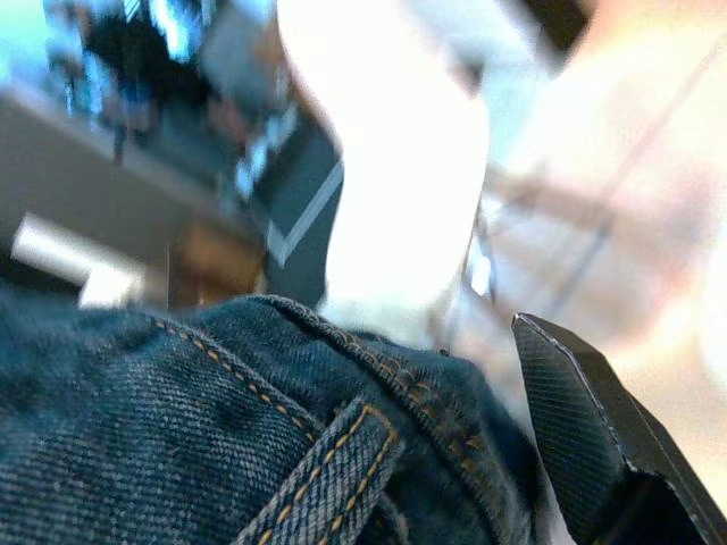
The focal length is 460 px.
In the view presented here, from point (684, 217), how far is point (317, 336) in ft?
3.308

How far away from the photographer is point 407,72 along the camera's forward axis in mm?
811

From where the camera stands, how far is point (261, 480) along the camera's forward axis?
0.257ft

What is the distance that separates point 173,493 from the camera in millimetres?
75

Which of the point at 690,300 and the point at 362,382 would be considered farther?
the point at 690,300

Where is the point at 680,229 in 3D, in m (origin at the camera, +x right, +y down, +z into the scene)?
(0.615, -0.071, 0.887)

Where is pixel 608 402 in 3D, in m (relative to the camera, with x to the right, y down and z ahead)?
(0.040, 0.022, 0.074)

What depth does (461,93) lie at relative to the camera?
77.2cm

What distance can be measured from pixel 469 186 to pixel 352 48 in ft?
1.121

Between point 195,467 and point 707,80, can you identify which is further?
point 707,80

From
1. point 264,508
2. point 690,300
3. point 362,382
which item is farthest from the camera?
point 690,300

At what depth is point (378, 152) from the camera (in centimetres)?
97.8

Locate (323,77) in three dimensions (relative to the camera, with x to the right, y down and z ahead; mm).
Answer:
(-82, -382, 929)

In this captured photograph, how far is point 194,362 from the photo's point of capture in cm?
9.1

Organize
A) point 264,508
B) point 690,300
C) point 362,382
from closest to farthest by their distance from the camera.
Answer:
1. point 264,508
2. point 362,382
3. point 690,300

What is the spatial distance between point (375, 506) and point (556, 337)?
5.0 cm

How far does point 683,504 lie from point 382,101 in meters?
0.902

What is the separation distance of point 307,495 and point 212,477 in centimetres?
1.7

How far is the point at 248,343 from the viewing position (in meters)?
0.104

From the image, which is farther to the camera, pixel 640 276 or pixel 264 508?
pixel 640 276

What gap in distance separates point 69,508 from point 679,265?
40.19 inches

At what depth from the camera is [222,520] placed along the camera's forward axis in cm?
7.3

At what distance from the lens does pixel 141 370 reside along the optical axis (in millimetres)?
89
